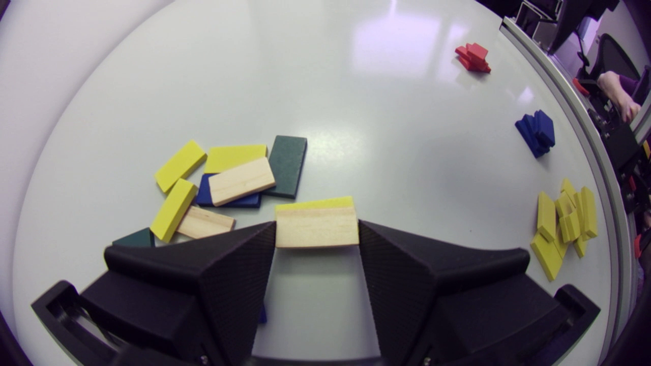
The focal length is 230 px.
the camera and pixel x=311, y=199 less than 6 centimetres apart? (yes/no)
no

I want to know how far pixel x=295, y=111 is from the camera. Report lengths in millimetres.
172 millimetres

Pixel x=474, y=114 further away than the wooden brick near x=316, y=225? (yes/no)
yes

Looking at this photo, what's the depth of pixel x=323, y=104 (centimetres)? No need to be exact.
17 centimetres

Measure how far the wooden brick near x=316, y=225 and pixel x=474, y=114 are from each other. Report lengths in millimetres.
168 millimetres

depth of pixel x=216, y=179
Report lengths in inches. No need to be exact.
5 inches

